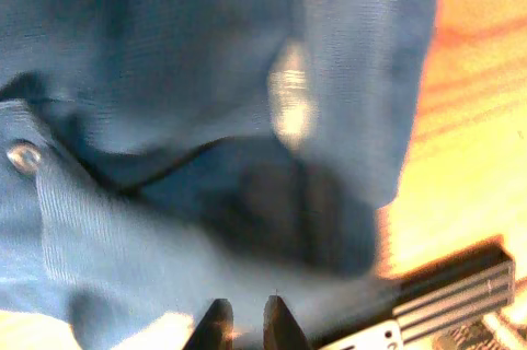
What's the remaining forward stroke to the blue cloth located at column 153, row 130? Around 10.7 centimeters to go.
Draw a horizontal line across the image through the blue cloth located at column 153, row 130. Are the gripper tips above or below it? In the image, the gripper tips are below the blue cloth located at column 153, row 130.
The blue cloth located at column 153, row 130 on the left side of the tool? Yes
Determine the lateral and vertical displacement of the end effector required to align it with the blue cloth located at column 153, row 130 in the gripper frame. Go 4.9 centimeters left and 2.6 centimeters up.
